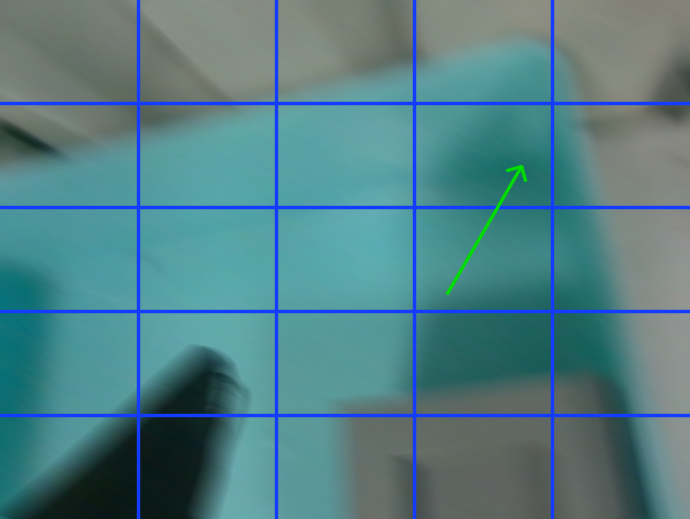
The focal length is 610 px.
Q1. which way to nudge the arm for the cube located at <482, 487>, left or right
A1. right

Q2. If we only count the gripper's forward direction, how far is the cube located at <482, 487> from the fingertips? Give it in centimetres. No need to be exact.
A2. 5

